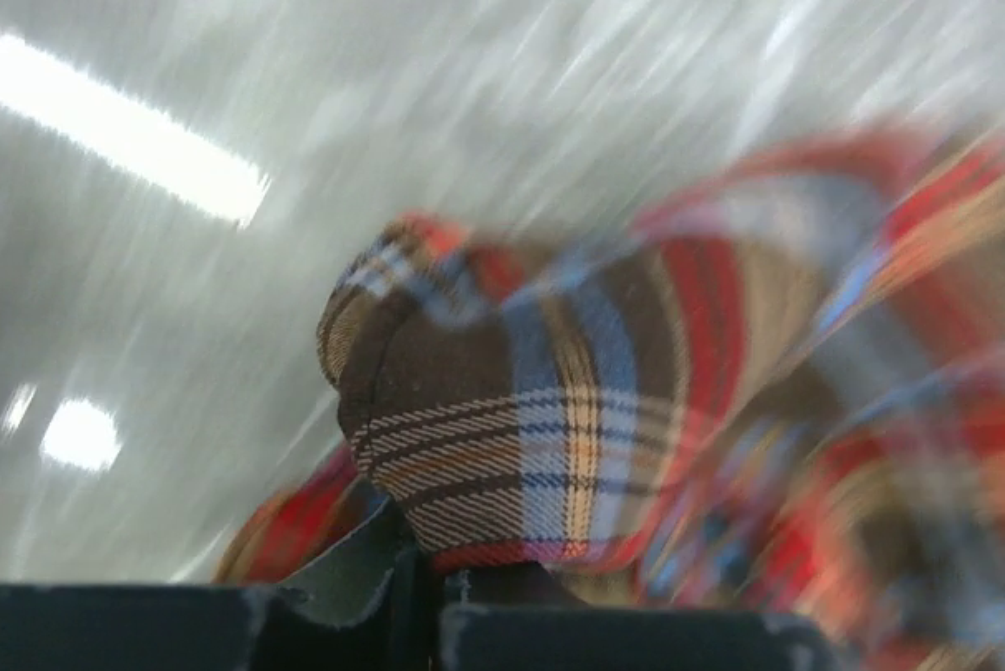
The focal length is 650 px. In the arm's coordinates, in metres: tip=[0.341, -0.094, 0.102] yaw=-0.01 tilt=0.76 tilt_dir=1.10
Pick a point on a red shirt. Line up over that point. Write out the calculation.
Red shirt: at (542, 431)
Going straight down, the gripper lands at: (356, 396)
Offset right in the picture ≈ -0.001 m
Offset up in the picture ≈ 0.024 m (as if seen from straight overhead; perspective puts the point's pixel below the landing spot)
Picture right, in the arm's axes = (cos(yaw), sin(yaw)) = (cos(-0.01), sin(-0.01)) = (1.000, -0.010)
Picture up, in the arm's axes = (-sin(yaw), cos(yaw)) = (0.010, 1.000)
Move = offset right * picture right + offset up * picture up = -0.001 * (1.000, -0.010) + 0.024 * (0.010, 1.000) = (-0.001, 0.024) m
Target = tip + move = (0.341, -0.094) + (-0.001, 0.024) = (0.340, -0.070) m
Distance to move = sqrt((-0.001)^2 + 0.024^2) = 0.024 m
Lined up to begin with (within 0.02 m)? 0.024 >= 0.02, so no
